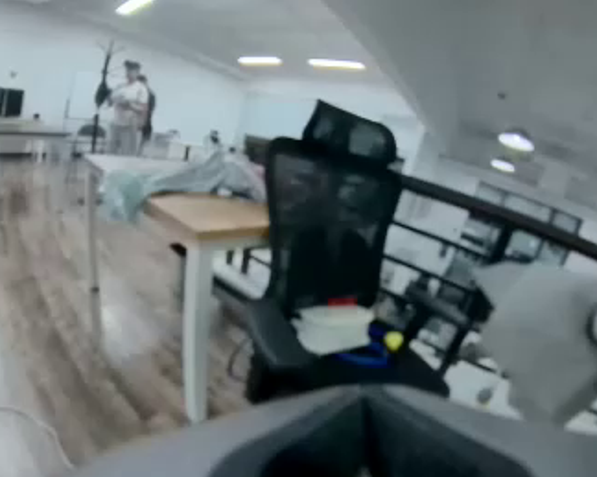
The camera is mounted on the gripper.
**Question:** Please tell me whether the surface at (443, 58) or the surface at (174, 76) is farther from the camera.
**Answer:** The surface at (174, 76)

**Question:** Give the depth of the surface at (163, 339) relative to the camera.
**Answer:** Around 1.31 m

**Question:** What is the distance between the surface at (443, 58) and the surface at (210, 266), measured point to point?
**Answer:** Around 3.69 m

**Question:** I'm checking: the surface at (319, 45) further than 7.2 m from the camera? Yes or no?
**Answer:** No

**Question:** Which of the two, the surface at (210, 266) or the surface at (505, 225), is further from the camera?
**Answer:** The surface at (505, 225)

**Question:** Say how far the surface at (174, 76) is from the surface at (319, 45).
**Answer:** Around 2.83 m

